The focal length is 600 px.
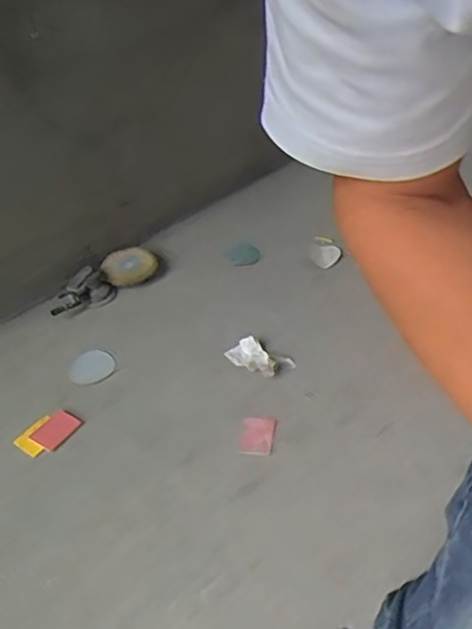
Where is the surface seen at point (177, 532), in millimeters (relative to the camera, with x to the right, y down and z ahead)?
(-111, 416, 1162)

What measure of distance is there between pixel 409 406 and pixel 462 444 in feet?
0.460

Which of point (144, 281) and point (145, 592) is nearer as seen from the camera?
point (145, 592)

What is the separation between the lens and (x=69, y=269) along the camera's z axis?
70.17 inches

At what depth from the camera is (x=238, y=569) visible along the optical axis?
1.111 metres

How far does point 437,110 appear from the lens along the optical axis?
0.929ft

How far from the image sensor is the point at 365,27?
246 millimetres

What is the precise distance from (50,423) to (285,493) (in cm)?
55.1

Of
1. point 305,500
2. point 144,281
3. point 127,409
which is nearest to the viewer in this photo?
point 305,500

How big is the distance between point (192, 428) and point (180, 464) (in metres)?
0.102

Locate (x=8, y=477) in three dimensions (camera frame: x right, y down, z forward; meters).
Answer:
(-0.477, 0.342, 1.273)

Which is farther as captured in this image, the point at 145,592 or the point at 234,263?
the point at 234,263

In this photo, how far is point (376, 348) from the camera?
58.97 inches

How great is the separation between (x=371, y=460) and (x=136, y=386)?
1.899ft

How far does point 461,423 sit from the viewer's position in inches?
49.91

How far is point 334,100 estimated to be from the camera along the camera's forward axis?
11.51 inches

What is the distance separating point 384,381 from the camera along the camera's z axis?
4.629 feet

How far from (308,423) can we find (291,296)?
0.467 meters

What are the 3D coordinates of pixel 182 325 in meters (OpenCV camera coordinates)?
(-0.145, 0.029, 1.632)

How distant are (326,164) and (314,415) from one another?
109.0 centimetres

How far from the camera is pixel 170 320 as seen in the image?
164.8cm

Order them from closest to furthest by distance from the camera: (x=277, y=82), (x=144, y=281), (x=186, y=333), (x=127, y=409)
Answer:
(x=277, y=82), (x=127, y=409), (x=186, y=333), (x=144, y=281)

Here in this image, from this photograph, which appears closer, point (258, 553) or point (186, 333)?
point (258, 553)
